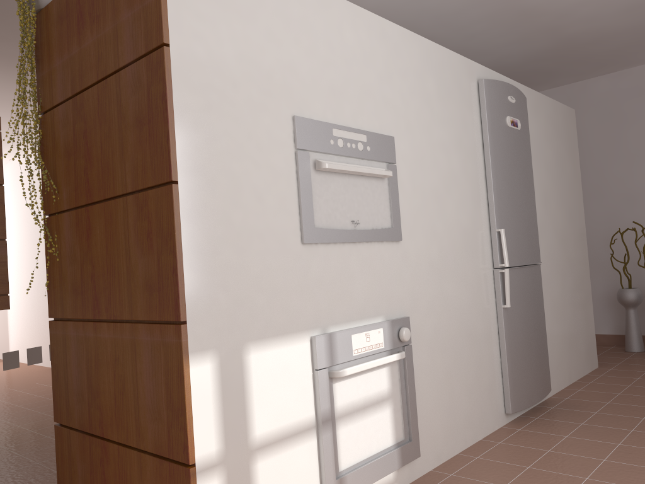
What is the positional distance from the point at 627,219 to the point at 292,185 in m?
4.23

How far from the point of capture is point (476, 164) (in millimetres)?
3023

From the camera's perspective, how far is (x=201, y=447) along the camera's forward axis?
5.22 feet

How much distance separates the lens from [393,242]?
2385 millimetres

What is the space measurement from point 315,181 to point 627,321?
3.95 meters

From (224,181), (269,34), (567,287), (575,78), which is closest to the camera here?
(224,181)

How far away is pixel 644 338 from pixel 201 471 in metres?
4.68

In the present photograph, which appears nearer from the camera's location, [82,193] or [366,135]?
[82,193]

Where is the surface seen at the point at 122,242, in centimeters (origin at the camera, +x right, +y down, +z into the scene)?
(-64, 0, 178)

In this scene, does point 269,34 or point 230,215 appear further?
point 269,34

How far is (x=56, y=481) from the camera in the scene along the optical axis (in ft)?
8.71

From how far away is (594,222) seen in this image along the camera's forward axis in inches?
207

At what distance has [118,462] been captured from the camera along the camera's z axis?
6.00 ft

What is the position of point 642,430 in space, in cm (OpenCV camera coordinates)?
(159, 94, 277)

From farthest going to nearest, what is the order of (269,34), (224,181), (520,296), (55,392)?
(520,296)
(55,392)
(269,34)
(224,181)

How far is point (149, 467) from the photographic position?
1698 millimetres

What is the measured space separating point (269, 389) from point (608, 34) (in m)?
3.88

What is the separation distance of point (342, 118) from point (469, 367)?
4.66 feet

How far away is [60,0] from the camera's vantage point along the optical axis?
205 centimetres

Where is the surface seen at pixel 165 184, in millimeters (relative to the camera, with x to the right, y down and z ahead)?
(-464, -168, 1650)

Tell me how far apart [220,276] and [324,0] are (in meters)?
1.18

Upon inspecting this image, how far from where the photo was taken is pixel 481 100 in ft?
10.2

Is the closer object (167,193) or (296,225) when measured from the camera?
(167,193)
